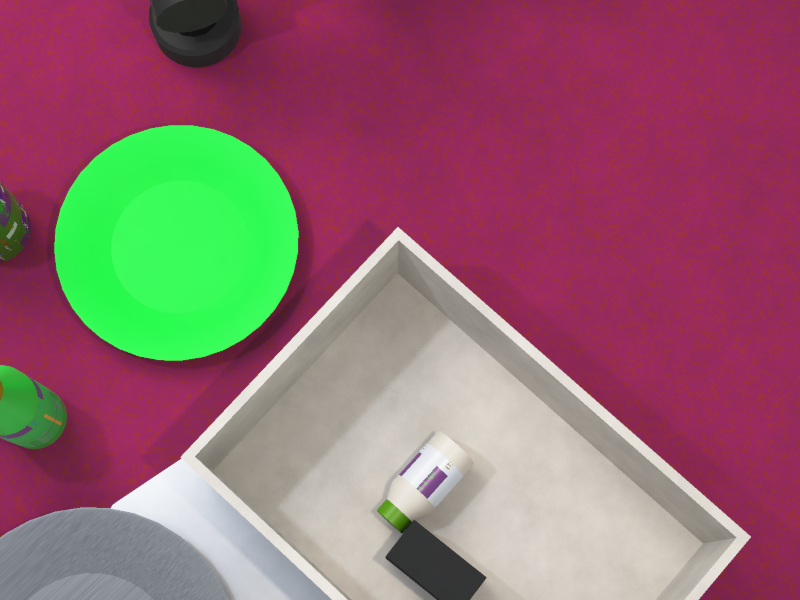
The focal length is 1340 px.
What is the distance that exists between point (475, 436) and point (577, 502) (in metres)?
0.107

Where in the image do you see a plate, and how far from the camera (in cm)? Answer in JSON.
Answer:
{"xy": [176, 242], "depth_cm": 123.7}

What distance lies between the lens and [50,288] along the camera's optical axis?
1.231 meters

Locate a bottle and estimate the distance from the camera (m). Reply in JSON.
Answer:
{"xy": [425, 482], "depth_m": 1.148}

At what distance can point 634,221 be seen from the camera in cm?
124.9

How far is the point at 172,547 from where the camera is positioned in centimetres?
116.5

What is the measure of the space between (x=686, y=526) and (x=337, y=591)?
1.067ft

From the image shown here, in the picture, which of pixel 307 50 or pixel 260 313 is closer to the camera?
pixel 260 313

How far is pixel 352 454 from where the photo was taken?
119.5cm

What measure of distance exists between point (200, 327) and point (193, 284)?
43 millimetres

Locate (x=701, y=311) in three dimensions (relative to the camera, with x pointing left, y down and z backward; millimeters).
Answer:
(-277, 11, -1231)

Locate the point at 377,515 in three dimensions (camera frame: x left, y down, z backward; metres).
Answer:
(0.020, 0.190, -1.184)

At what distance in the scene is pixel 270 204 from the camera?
4.048ft

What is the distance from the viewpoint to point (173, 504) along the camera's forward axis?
46.76 inches

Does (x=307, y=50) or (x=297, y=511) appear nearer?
(x=297, y=511)

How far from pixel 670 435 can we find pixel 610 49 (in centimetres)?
37.4

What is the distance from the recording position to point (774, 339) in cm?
122.6

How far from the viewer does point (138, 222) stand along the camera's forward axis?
1241mm
